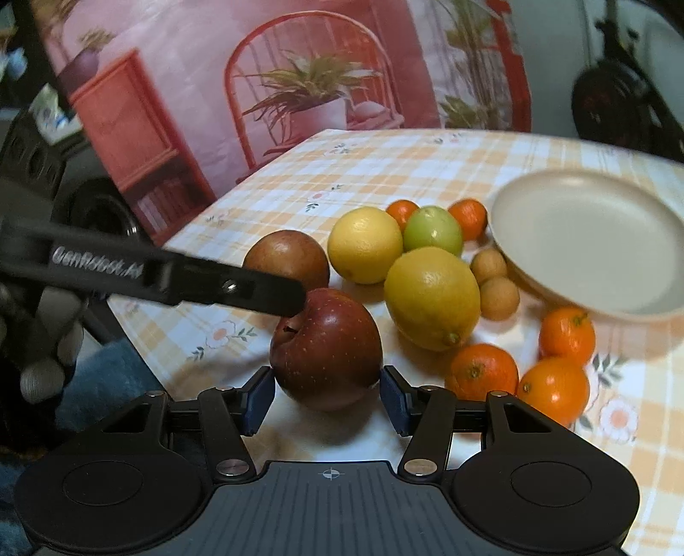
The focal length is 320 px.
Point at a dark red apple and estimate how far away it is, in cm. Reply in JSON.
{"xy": [326, 352], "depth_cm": 12.7}
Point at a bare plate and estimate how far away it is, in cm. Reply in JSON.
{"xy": [592, 240], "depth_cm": 18.8}
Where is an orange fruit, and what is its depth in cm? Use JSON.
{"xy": [481, 369], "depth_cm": 13.3}
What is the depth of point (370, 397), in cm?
17.9
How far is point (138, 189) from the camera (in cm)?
63.7
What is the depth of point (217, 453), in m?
0.06
